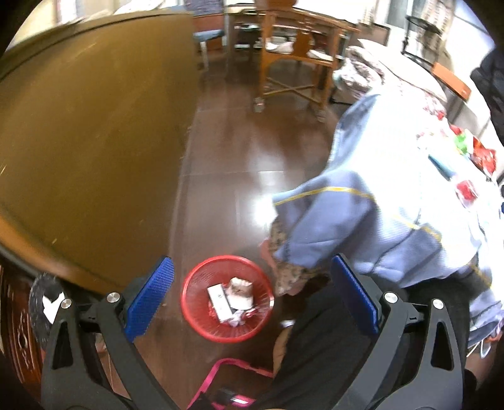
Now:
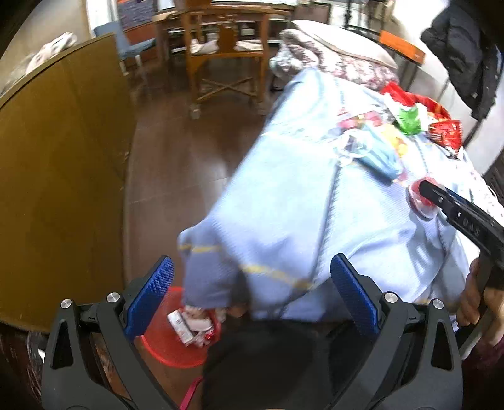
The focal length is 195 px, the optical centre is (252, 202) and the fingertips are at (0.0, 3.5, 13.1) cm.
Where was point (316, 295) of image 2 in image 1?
[407, 249]
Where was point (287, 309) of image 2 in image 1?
[381, 262]
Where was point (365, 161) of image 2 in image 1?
[435, 161]
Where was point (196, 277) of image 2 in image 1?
[316, 220]
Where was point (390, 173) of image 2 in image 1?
[450, 173]
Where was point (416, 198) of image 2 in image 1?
[460, 193]
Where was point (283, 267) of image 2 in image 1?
[400, 211]
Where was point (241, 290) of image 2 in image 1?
[354, 235]
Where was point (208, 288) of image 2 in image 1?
[323, 232]
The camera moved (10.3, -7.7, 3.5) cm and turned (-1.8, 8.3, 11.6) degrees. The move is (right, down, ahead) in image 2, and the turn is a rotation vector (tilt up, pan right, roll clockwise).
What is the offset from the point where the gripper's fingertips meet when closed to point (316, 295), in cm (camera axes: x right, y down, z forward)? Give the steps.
Match in image 1: (407, 249)
Lens distortion: too large to triangulate
Estimated depth ≈ 16.6 cm
Right of the camera ≈ 6.2 cm
Down from the camera ≈ 9.1 cm
From the fingertips = (right, down, depth) − fingertips = (6.2, 9.1, 16.6) − (0.0, 3.5, 13.1) = (6.2, 5.6, 3.5) cm
Would closing now pinch that exact spot? no
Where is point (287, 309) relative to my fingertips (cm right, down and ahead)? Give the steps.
Match in image 1: (381, 262)
Lens distortion: too large to triangulate
Estimated depth ≈ 18.0 cm
Right of the camera ≈ 3.6 cm
Down from the camera ≈ 11.2 cm
From the fingertips = (right, down, depth) − fingertips = (3.6, 11.2, 18.0) − (0.0, 3.5, 13.1) = (3.6, 7.7, 4.9) cm
Would closing now pinch that exact spot? no
